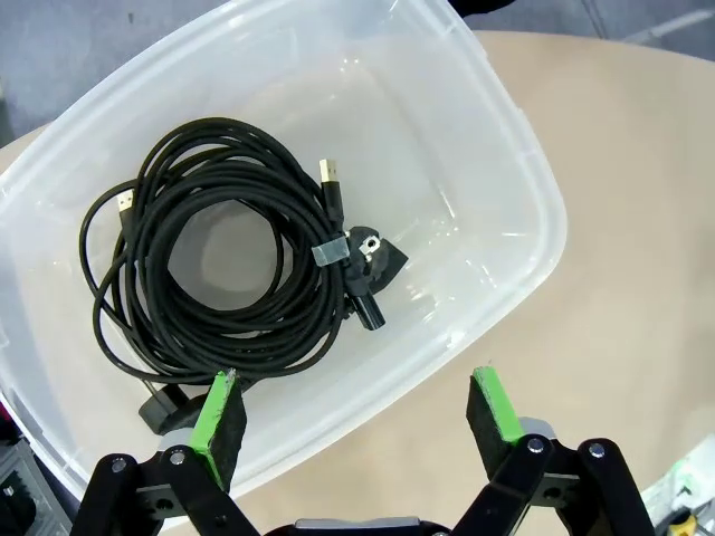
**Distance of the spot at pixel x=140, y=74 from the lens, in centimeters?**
The depth is 16.2 centimeters.

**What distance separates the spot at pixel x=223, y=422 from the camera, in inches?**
The camera is 4.5 inches from the spot at pixel x=223, y=422.

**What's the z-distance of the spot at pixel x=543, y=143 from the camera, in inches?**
About 12.8 inches from the camera.

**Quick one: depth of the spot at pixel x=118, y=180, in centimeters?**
I'd estimate 24.2 centimeters.

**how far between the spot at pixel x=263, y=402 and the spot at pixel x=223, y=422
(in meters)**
Approximately 0.202 meters.

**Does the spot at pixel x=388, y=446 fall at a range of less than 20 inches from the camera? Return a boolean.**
true

